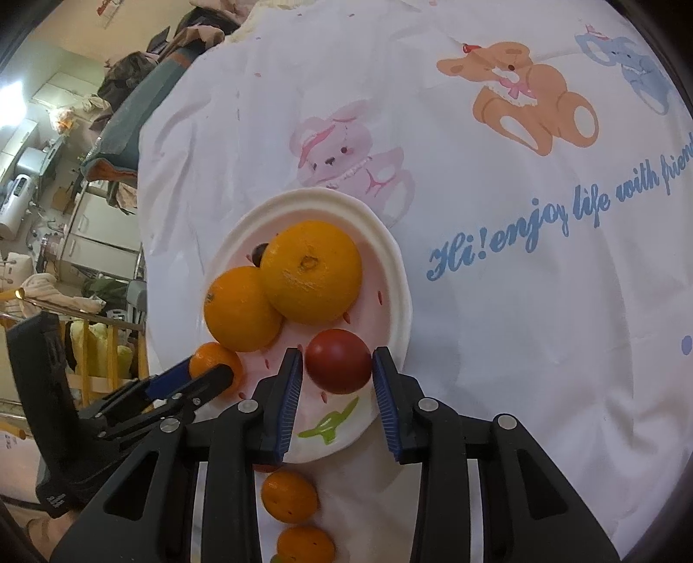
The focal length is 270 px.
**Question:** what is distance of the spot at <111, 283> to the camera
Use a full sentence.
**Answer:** Relative to the camera, the spot at <111, 283> sits at a depth of 1652 mm.

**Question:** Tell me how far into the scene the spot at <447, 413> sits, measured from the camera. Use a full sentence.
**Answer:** The spot at <447, 413> lies at roughly 69 mm from the camera.

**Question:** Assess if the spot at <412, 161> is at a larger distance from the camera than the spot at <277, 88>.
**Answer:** no

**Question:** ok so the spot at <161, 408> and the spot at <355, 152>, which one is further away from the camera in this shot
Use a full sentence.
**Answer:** Comparing the spot at <161, 408> with the spot at <355, 152>, the object at greater depth is the spot at <355, 152>.

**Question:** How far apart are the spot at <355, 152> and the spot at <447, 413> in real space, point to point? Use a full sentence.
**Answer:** As the crow flies, the spot at <355, 152> to the spot at <447, 413> is 188 mm.

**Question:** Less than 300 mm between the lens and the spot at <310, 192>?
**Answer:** yes

